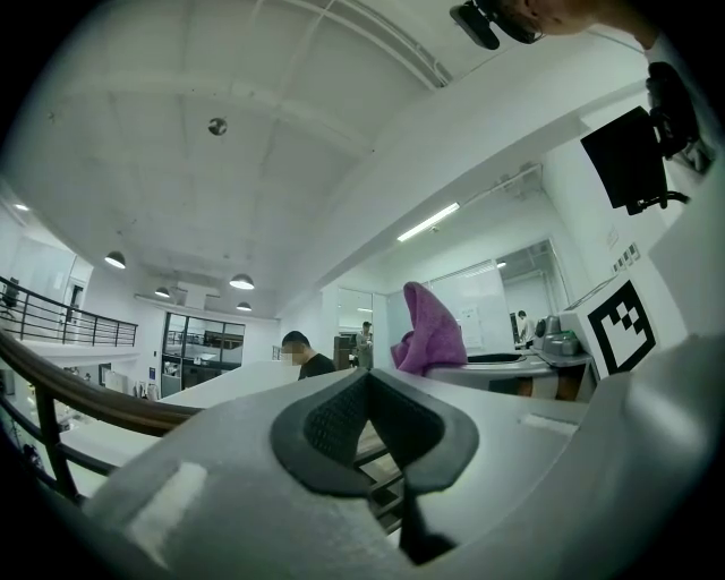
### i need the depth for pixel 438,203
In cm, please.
116.6 centimeters.

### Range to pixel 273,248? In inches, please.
162.1 inches.

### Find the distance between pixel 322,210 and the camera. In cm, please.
314.8 centimeters.

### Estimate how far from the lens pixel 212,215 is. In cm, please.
284.0 centimeters.

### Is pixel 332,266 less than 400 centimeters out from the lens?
Yes.

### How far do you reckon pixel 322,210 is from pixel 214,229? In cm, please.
273.1 centimeters.

